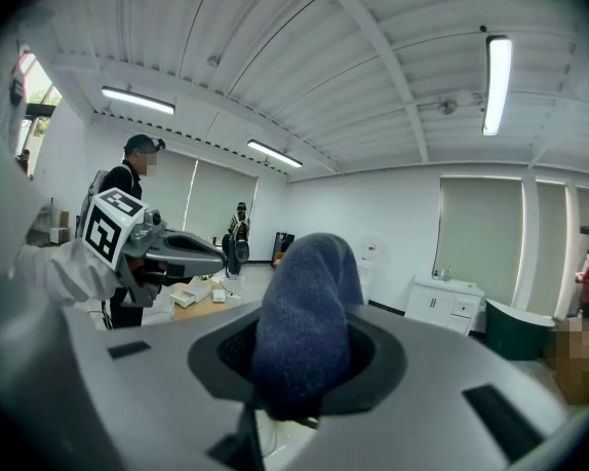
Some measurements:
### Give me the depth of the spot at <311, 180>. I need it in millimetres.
4072 millimetres

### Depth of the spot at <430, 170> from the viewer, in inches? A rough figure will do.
79 inches

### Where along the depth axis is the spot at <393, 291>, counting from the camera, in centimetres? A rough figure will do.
239 centimetres

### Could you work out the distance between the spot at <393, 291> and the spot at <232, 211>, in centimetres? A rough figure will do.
401 centimetres

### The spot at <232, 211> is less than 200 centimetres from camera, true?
no

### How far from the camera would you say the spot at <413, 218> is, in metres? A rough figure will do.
2.27 metres

